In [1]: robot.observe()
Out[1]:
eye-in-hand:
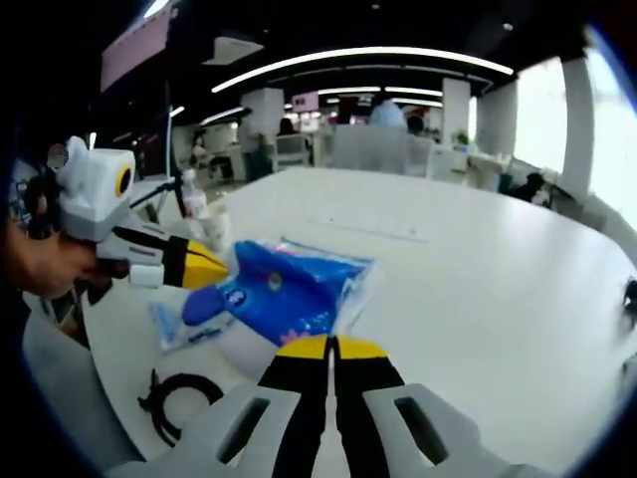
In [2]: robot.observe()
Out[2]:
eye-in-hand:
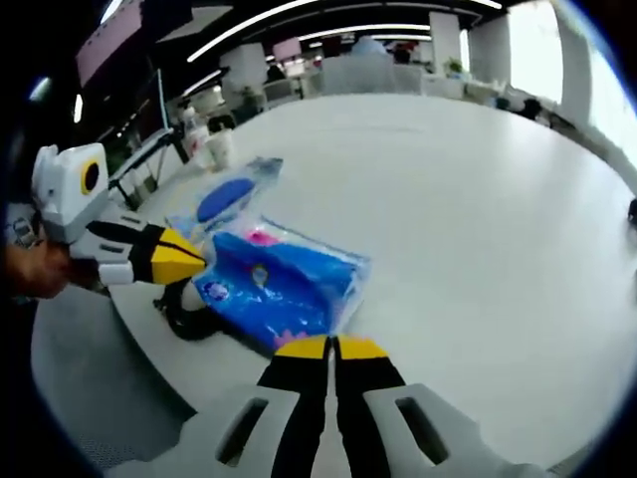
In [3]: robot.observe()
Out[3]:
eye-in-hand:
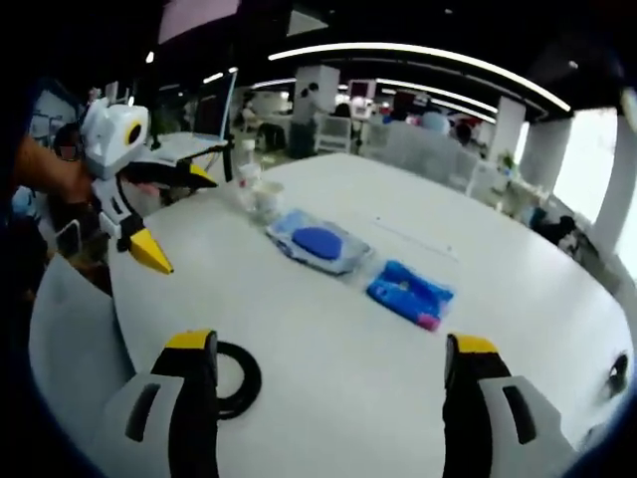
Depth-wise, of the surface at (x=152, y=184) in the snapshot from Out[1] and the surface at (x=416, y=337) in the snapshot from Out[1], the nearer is the surface at (x=416, y=337) in the snapshot from Out[1].
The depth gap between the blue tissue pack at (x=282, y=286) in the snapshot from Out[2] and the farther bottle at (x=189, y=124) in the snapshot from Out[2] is 0.223 meters.
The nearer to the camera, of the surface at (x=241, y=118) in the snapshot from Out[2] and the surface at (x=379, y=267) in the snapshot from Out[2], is the surface at (x=379, y=267) in the snapshot from Out[2].
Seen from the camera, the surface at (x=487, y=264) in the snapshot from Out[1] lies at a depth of 0.339 meters.
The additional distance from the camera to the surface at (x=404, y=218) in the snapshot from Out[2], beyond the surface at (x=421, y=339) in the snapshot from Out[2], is 0.087 meters.
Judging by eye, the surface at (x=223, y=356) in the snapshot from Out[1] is 0.214 meters from the camera.
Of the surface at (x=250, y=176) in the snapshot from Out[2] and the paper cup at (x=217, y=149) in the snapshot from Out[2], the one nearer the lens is the surface at (x=250, y=176) in the snapshot from Out[2].
